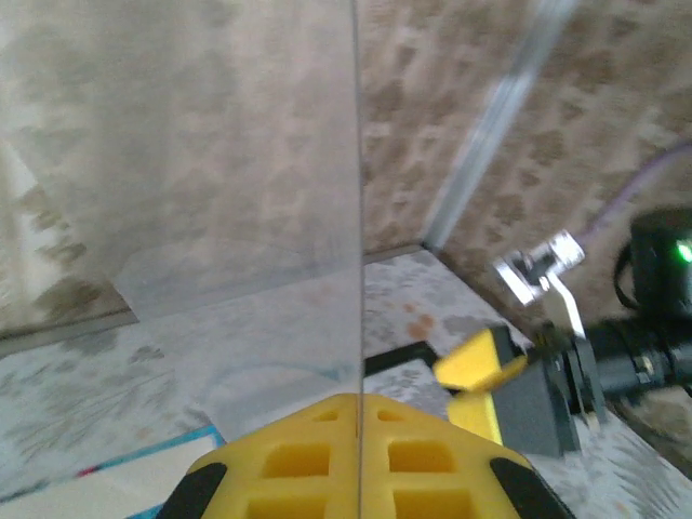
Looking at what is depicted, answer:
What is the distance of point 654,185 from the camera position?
64.6cm

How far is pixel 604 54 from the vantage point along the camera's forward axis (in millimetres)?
666

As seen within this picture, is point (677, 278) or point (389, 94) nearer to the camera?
point (677, 278)

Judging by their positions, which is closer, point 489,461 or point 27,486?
point 489,461

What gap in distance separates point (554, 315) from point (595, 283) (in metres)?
0.512

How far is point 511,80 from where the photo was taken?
76.5 centimetres

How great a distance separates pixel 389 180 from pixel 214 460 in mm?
719

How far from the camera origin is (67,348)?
0.478 meters

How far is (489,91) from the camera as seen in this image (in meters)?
0.773

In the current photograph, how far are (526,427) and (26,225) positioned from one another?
1.588 feet

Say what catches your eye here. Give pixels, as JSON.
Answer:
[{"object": "thin clear sheet", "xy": [216, 216]}]

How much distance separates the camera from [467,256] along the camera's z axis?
92.6cm

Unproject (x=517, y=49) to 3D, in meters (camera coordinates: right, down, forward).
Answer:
(0.296, -0.373, 0.738)

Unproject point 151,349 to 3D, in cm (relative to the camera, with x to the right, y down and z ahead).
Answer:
(-24.3, 11.0, 51.3)

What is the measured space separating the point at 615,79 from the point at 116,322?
816mm

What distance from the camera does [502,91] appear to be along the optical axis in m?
0.777

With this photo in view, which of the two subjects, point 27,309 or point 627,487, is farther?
point 627,487

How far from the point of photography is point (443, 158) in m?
0.822
